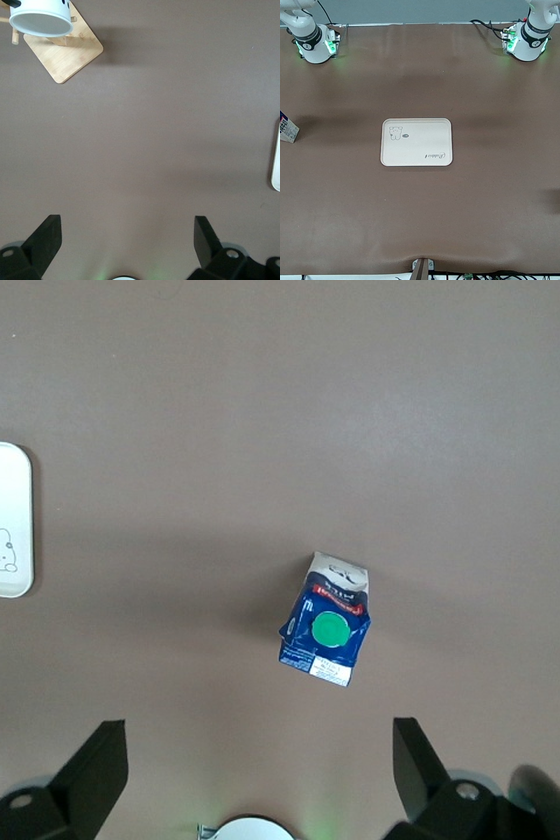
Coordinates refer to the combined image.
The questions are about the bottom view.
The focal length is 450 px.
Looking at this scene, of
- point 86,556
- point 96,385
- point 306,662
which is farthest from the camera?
point 86,556

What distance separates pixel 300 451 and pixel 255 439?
0.062 m

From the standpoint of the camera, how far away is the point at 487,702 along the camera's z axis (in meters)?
0.624

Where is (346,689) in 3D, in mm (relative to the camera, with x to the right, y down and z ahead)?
(96, 186, 643)

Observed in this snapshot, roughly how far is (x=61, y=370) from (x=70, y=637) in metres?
0.376

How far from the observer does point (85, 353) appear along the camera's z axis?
597mm

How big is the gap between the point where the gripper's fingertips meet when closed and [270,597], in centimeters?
46.7

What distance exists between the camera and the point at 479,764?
64.3cm

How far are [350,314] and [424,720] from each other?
1.814ft

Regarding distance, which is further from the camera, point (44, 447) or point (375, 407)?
point (44, 447)

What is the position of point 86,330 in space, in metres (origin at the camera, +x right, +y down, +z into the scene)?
(-0.252, -0.299, 0.591)

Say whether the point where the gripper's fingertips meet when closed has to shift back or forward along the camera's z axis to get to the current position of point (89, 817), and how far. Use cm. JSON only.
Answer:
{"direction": "back", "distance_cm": 4.1}

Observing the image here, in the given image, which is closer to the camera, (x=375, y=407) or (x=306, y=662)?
(x=306, y=662)

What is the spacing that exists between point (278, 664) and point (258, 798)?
0.741ft

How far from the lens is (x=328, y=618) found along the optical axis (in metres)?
0.417

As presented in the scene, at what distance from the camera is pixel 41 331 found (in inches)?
23.54

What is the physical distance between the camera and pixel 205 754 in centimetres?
68.8

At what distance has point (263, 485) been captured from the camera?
23.74 inches

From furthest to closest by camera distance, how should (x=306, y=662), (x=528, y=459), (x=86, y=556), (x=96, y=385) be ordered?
(x=86, y=556), (x=96, y=385), (x=528, y=459), (x=306, y=662)

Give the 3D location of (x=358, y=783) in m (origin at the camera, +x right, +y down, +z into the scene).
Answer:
(0.118, 0.335, 0.669)

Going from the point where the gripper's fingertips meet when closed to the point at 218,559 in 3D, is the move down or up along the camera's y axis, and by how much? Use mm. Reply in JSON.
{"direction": "up", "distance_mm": 61}

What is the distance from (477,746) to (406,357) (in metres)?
0.542

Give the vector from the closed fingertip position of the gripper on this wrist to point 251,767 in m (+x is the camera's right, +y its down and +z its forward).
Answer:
(-0.036, 0.257, 0.521)

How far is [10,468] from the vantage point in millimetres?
631

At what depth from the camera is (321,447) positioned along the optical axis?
0.586 meters

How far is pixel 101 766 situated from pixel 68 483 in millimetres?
582

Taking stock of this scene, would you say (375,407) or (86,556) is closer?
(375,407)
